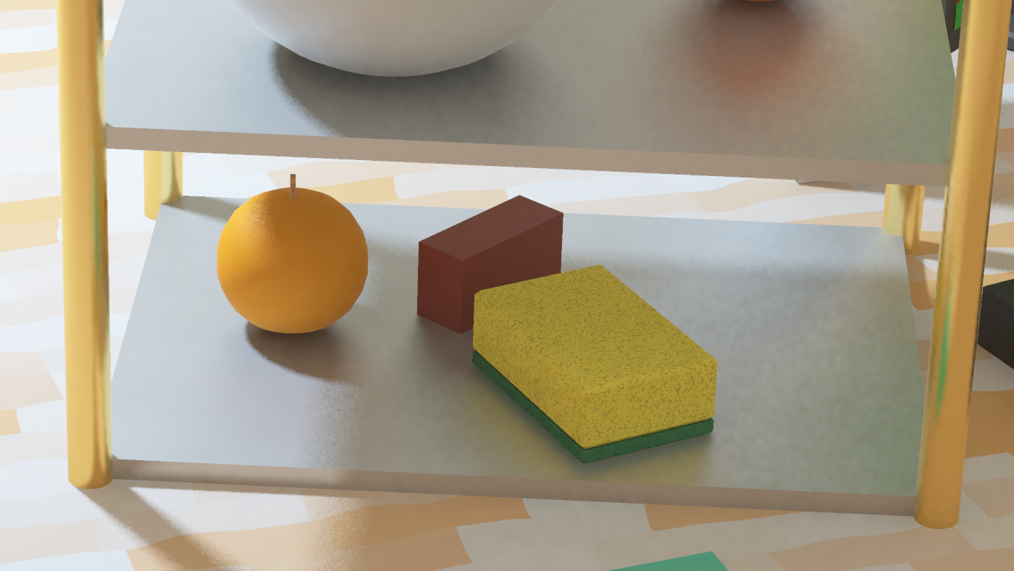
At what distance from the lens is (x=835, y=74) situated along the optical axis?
1426mm

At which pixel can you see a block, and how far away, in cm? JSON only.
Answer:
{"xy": [486, 258], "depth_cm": 152.4}

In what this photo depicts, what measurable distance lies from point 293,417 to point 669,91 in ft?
0.663

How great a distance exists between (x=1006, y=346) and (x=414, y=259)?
25.8cm

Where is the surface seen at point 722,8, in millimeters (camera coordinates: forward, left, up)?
(1482, -87, 112)

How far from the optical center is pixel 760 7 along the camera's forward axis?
1.484 m

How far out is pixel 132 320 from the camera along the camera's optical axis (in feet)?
5.016

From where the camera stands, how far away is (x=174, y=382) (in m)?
1.482

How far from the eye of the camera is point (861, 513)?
4.672 feet

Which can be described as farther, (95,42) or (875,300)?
(875,300)

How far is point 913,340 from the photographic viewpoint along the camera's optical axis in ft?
5.040

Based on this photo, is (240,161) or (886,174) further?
(240,161)

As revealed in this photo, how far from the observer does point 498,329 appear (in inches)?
58.09

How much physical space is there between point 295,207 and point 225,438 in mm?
111

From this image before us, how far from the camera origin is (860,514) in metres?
1.424

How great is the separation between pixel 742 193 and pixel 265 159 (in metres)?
0.221

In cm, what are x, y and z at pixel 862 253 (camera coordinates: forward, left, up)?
(160.8, -15.6, 1.4)

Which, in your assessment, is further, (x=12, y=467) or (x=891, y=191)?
(x=891, y=191)
